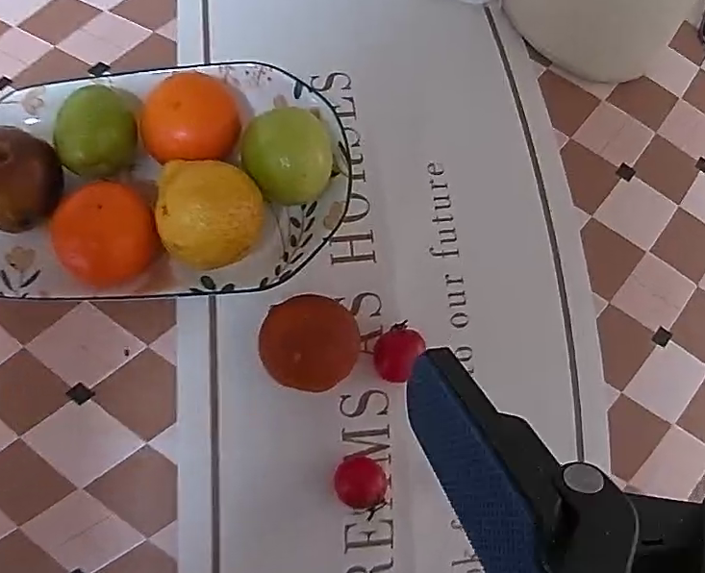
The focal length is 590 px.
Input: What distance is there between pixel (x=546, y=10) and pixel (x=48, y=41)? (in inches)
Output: about 15.3 in
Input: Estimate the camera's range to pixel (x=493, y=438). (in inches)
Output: about 3.6 in
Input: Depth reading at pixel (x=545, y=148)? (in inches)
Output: about 15.9 in
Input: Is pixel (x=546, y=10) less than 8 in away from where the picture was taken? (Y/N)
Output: N
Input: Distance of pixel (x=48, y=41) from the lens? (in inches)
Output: about 15.6 in
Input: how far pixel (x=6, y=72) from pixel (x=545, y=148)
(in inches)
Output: about 16.5 in
